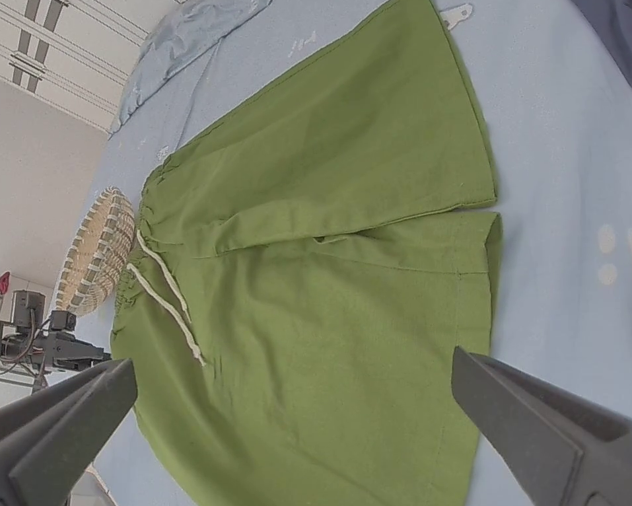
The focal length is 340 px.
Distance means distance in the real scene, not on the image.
* **the spot at pixel (409, 34) to the spot at pixel (341, 372) straight line:** 0.299 metres
* **the spot at pixel (32, 213) camera range:** 2.600 metres
* **straight-line distance the spot at pixel (476, 69) to the spot at pixel (32, 213):** 3.685 metres
